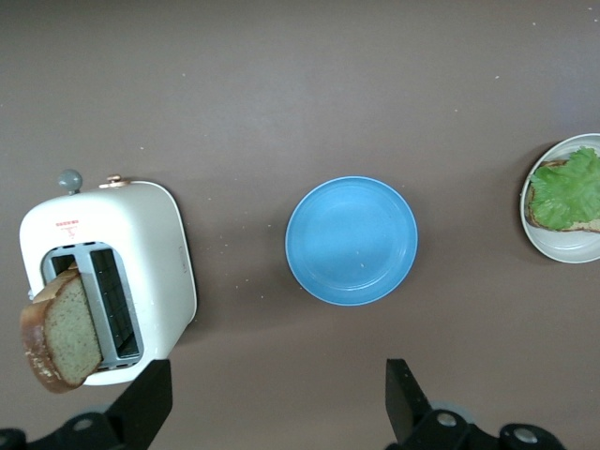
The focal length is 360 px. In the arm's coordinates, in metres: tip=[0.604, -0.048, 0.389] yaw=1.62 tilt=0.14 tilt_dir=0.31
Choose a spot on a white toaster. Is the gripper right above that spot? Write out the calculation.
White toaster: at (119, 229)
Where the gripper would land: (286, 213)
Gap right in the image ~ -0.176 m
Gap up in the image ~ 0.016 m, after correcting for the viewing angle (in raw pixels, the point is below the landing spot)
Image right, in the arm's axes = (cos(yaw), sin(yaw)) = (cos(1.62), sin(1.62)) = (-0.049, 0.999)
Image up, in the arm's axes = (-sin(yaw), cos(yaw)) = (-0.999, -0.049)
Move = gap right * image right + gap up * image up = -0.176 * (-0.049, 0.999) + 0.016 * (-0.999, -0.049) = (-0.007, -0.177) m
New position = tip + move = (0.604, -0.048) + (-0.007, -0.177) = (0.597, -0.225) m
Distance to move = sqrt((-0.007)**2 + (-0.177)**2) = 0.177 m
Lined up (within 0.02 m)? 0.177 >= 0.02, so no
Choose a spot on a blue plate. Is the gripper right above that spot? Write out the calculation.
Blue plate: at (351, 236)
Where the gripper would land: (286, 213)
Gap right in the image ~ 0.097 m
Gap up in the image ~ -0.038 m
Image right, in the arm's axes = (cos(yaw), sin(yaw)) = (cos(1.62), sin(1.62)) = (-0.049, 0.999)
Image up, in the arm's axes = (-sin(yaw), cos(yaw)) = (-0.999, -0.049)
Move = gap right * image right + gap up * image up = 0.097 * (-0.049, 0.999) + (-0.038) * (-0.999, -0.049) = (0.033, 0.099) m
New position = tip + move = (0.604, -0.048) + (0.033, 0.099) = (0.637, 0.051) m
Distance to move = sqrt(0.033**2 + 0.099**2) = 0.104 m
Lined up (within 0.02 m)? 0.104 >= 0.02, so no
